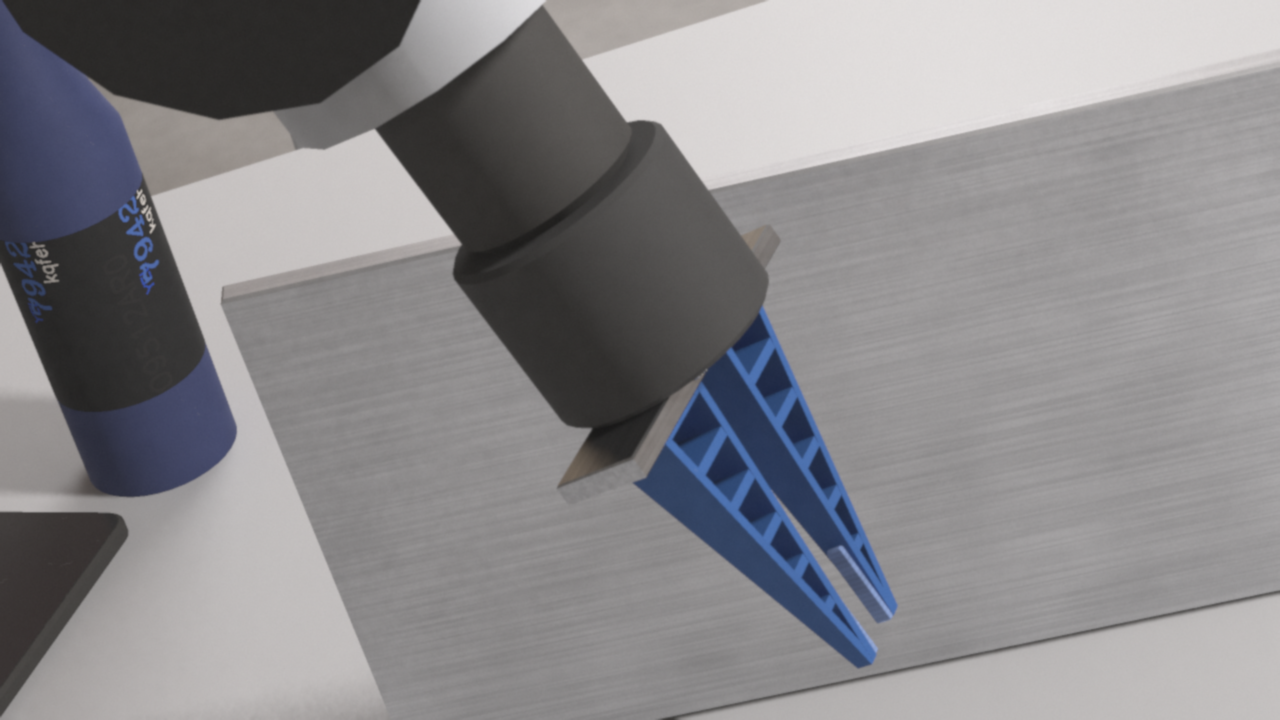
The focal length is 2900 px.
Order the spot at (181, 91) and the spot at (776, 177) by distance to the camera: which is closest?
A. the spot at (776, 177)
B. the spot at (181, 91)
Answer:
B
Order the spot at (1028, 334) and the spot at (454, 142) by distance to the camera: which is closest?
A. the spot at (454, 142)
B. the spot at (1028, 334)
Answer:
A
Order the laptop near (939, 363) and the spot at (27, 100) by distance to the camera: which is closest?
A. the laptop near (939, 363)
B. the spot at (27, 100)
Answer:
A
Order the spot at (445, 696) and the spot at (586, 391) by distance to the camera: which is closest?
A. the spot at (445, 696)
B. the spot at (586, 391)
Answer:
B
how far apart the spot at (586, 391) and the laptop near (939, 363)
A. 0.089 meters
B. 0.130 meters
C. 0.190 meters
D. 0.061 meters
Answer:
C
